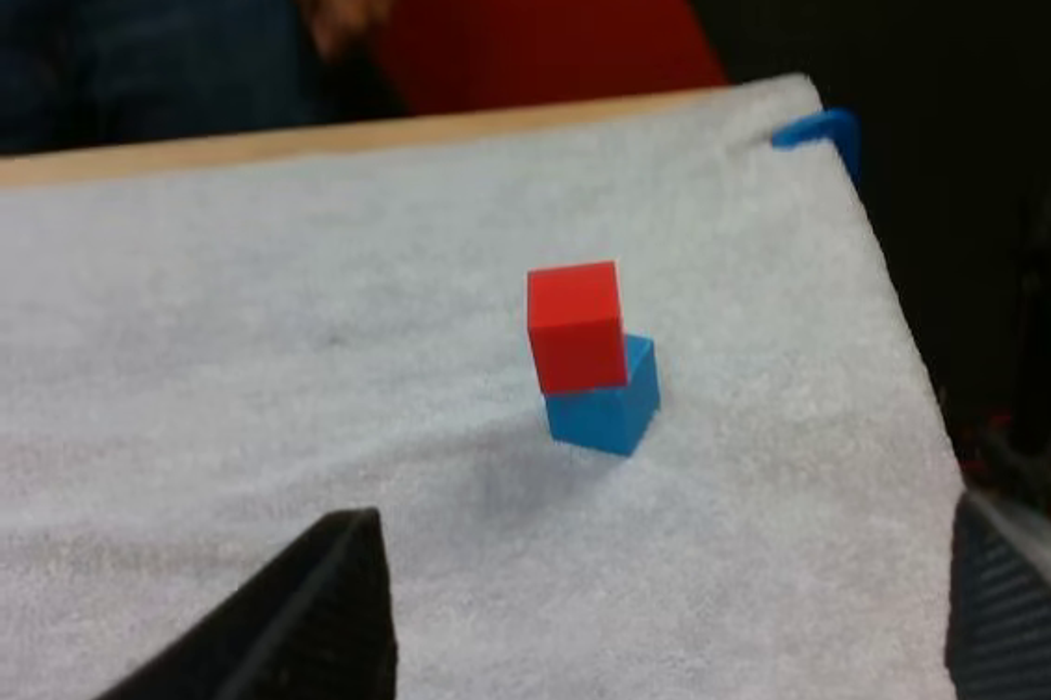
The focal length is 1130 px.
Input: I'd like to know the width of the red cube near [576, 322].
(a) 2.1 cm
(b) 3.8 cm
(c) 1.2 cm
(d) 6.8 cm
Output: b
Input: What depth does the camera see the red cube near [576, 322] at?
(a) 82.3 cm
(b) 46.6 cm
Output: b
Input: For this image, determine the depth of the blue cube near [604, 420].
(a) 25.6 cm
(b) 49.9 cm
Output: b
